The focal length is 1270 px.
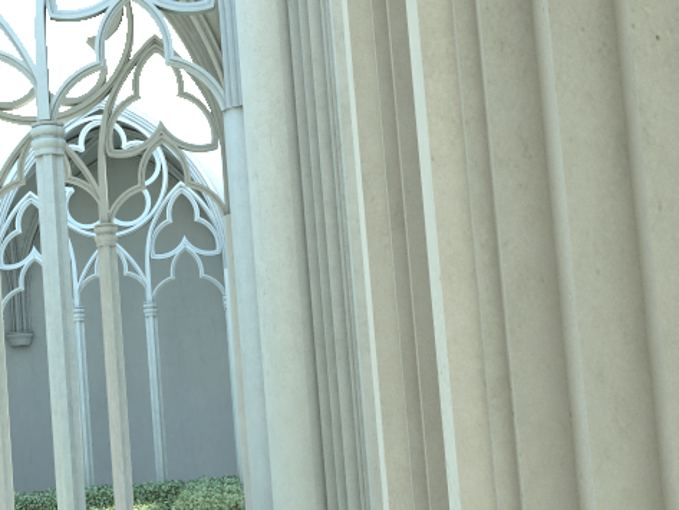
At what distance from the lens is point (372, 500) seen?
439 centimetres

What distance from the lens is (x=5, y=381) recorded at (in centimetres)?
1365

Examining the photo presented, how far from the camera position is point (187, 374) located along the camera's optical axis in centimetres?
2635

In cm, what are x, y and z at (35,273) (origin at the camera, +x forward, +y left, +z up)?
(2635, 635, -39)

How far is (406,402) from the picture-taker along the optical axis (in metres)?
1.30

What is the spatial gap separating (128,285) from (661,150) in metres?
26.1

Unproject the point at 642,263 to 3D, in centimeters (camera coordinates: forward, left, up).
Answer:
(85, -20, -1)

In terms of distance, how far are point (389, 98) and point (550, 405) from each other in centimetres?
54

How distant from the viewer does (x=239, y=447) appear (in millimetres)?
18278

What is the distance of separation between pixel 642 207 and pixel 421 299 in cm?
48

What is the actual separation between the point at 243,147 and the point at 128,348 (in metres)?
17.5

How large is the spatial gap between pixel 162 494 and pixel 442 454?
20.1m

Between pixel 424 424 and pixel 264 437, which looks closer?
pixel 424 424

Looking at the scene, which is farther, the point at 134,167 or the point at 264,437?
the point at 134,167

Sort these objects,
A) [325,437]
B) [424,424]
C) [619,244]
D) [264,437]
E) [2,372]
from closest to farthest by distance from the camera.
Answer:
[619,244]
[424,424]
[325,437]
[264,437]
[2,372]

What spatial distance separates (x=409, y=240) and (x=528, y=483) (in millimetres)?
472

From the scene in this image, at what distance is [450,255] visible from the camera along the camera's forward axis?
3.02 ft

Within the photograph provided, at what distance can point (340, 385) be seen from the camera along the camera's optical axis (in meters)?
4.51

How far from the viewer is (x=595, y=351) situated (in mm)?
846

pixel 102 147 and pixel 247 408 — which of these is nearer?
pixel 247 408

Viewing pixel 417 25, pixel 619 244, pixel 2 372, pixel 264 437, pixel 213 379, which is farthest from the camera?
pixel 213 379

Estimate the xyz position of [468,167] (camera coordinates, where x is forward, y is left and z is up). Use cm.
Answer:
(92, -9, 6)

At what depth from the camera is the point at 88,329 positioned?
26.3 m
